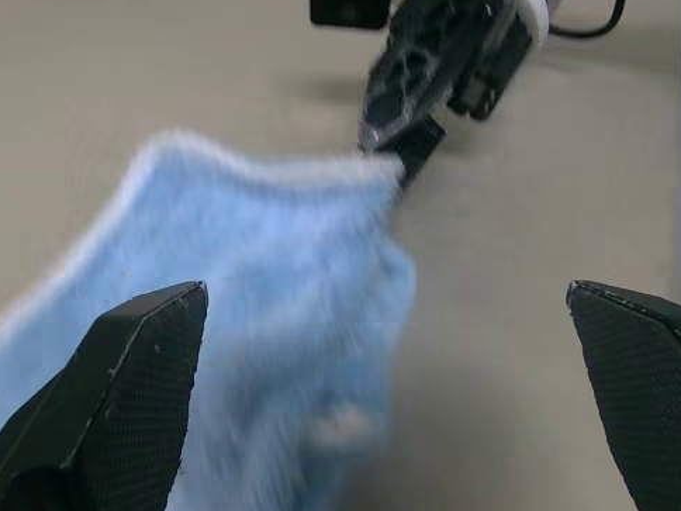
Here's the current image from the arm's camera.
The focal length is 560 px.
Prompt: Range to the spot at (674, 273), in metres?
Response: 0.239

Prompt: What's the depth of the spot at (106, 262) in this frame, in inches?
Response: 8.9

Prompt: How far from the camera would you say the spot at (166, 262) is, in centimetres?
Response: 22.3

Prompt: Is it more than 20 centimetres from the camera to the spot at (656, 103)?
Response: Yep.

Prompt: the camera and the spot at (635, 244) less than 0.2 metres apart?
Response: Nope.

